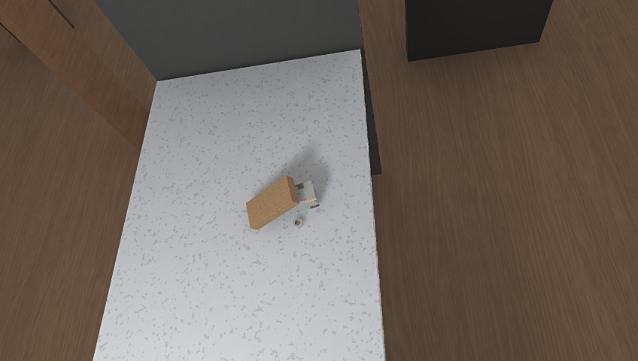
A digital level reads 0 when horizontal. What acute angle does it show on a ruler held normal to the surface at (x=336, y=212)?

90°

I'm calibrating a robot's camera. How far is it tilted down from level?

59°

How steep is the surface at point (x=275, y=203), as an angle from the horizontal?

28°

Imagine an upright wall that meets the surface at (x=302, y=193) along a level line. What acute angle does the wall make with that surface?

90°

